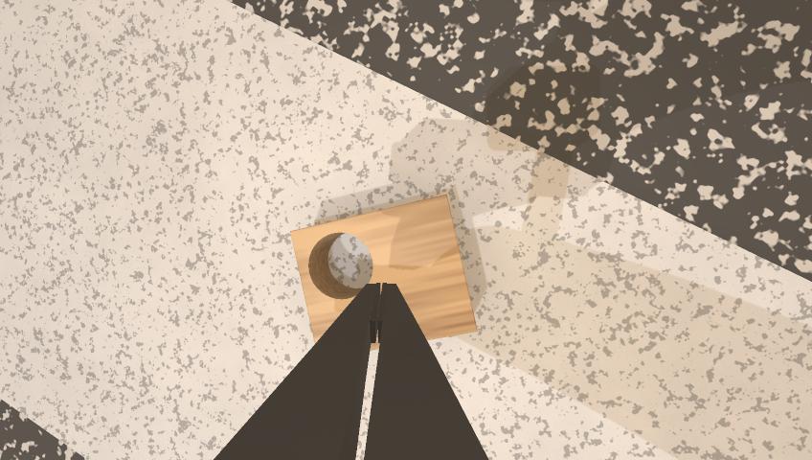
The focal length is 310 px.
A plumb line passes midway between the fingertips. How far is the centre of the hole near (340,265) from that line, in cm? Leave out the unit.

2.8

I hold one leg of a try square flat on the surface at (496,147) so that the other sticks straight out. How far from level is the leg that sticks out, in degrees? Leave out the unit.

90

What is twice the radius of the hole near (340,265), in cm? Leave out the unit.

3.5

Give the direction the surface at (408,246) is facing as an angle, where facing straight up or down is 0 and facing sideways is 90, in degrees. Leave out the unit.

0

